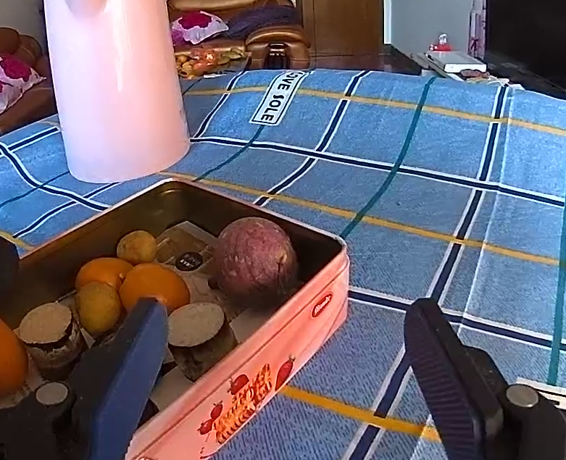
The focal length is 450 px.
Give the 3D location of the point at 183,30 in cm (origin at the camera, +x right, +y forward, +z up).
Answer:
(-78.4, 318.2, 154.8)

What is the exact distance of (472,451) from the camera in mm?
70

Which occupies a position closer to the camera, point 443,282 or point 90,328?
point 90,328

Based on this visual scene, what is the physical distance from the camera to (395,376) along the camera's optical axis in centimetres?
20.8

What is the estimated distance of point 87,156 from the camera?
0.407 meters

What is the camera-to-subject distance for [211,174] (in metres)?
0.410

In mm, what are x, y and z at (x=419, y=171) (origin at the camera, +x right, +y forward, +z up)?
(120, 374, 50)

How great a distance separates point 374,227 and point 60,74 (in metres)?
0.321

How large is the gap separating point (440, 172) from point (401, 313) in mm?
171

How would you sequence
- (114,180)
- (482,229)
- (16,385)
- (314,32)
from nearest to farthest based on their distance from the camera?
(16,385)
(482,229)
(114,180)
(314,32)

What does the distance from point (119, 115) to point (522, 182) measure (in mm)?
368

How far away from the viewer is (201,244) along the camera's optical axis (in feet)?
1.018

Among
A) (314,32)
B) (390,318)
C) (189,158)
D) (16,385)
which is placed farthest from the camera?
(314,32)

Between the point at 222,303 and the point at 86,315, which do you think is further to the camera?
the point at 222,303

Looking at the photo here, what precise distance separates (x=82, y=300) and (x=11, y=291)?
0.058 metres

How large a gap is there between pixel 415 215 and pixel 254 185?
5.49 inches

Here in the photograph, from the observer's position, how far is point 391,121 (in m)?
0.414

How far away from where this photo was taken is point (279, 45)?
3152 millimetres

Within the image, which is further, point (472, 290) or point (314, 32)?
point (314, 32)

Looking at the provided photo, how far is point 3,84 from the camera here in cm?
222.1

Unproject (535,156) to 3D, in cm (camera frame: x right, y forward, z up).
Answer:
(22.4, 34.7, 6.1)

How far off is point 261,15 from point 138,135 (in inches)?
131.43

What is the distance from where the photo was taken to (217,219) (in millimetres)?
301
